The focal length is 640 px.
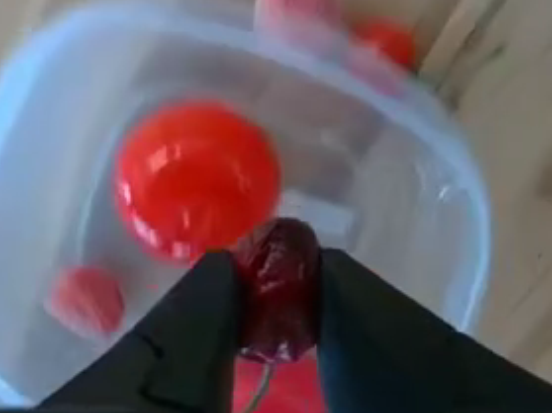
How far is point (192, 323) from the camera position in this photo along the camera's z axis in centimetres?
7.7

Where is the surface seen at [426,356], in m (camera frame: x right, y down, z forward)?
(0.016, 0.016, 0.071)

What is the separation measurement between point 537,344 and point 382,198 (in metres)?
0.084

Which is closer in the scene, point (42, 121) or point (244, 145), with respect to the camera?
point (244, 145)

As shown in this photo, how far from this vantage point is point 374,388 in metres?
0.075

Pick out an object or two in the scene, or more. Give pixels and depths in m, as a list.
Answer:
- small dark red toy fruit [281, 261]: 0.101 m
- red tomato [198, 178]: 0.204 m

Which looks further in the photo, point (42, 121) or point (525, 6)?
point (42, 121)

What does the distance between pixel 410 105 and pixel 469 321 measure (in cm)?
8.3

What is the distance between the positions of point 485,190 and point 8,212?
0.187m

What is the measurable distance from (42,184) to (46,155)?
0.50 inches

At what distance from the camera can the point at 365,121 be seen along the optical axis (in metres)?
0.234

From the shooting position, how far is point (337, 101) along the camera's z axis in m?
0.232

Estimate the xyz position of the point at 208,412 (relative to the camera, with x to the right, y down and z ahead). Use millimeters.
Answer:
(-6, 19, 61)

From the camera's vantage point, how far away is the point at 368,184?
24.0 centimetres

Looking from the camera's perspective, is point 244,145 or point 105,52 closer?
point 244,145

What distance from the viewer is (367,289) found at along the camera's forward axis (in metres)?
0.090

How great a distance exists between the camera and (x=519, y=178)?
0.773ft

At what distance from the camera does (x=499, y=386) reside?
66 mm
